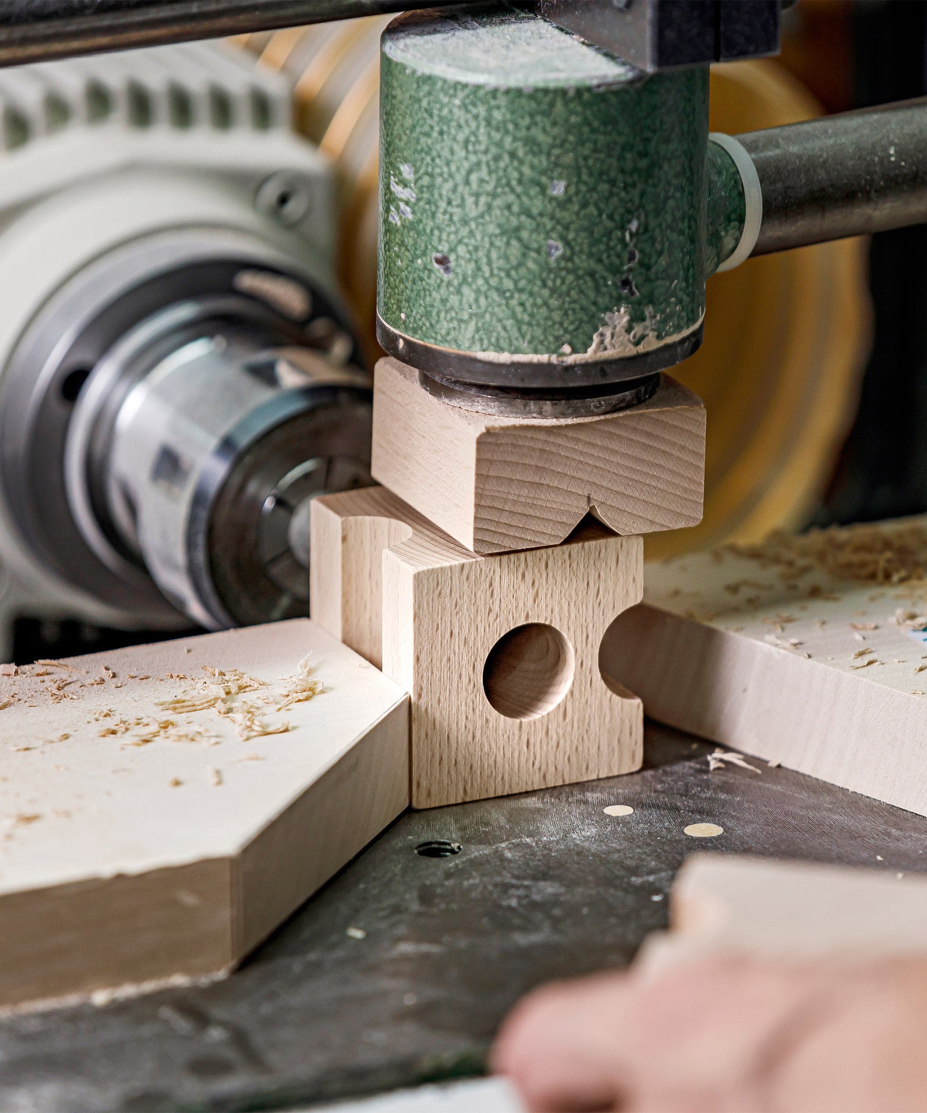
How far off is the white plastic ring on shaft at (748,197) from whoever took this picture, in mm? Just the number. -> 500
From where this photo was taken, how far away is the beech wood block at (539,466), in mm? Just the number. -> 487
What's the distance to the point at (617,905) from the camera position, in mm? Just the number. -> 468
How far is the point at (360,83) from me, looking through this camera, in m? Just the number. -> 0.695
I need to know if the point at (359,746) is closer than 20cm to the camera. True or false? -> false
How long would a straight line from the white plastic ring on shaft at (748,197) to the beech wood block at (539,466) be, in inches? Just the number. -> 2.9
